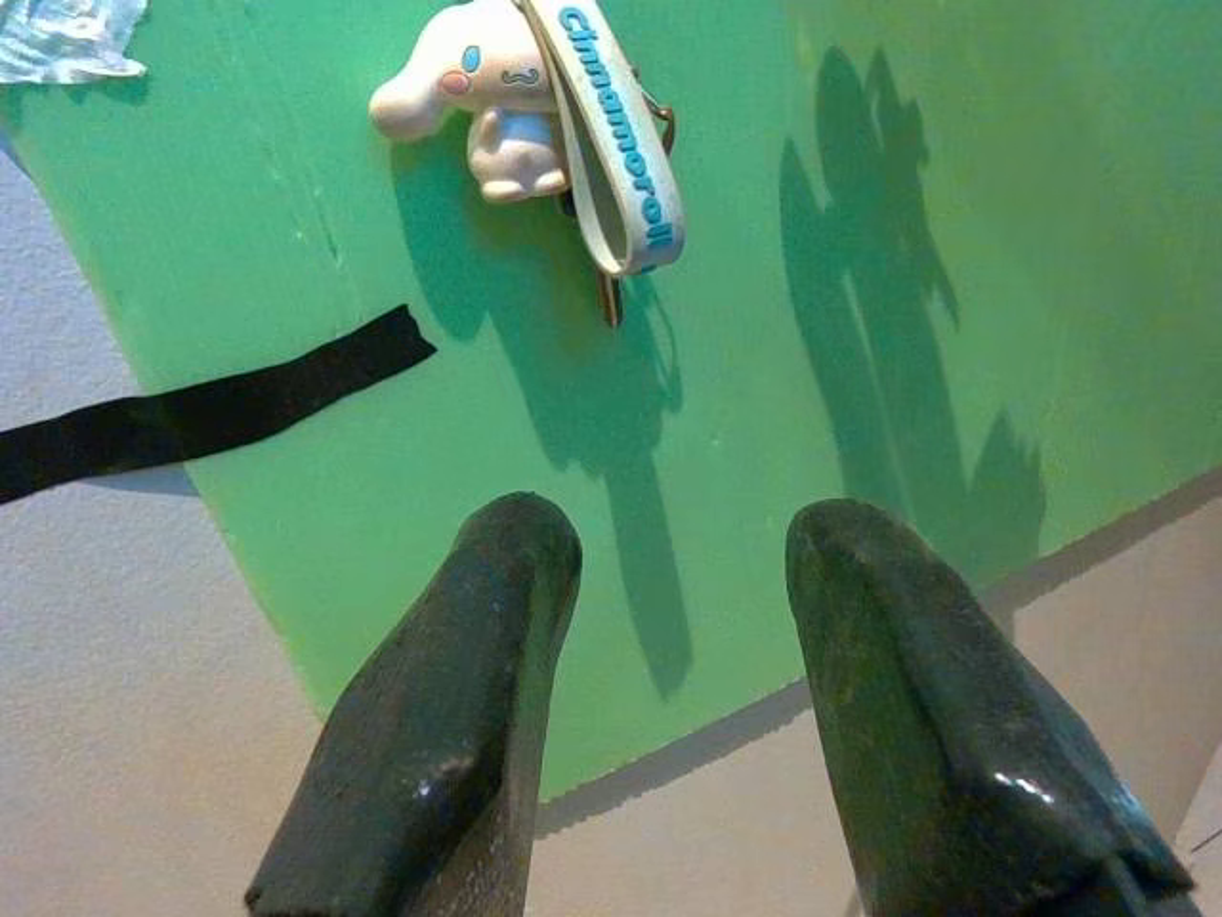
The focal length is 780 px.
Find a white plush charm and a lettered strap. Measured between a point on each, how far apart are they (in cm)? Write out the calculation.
White plush charm: pixel (478, 98), depth ≈ 15.3 cm
Lettered strap: pixel (611, 134), depth ≈ 14.7 cm
Gap in the image plane ≈ 2.8 cm
Depth gap = 15.3 − 14.7 = 0.6 cm
Straight-line distance = √(gap in the image plane² + depth gap²) = √(2.8² + 0.6²) = 2.9 cm
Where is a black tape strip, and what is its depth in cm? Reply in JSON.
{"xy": [189, 409], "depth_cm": 18.1}
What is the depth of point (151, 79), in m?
0.150
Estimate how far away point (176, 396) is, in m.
0.179
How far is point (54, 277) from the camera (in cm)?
15.8
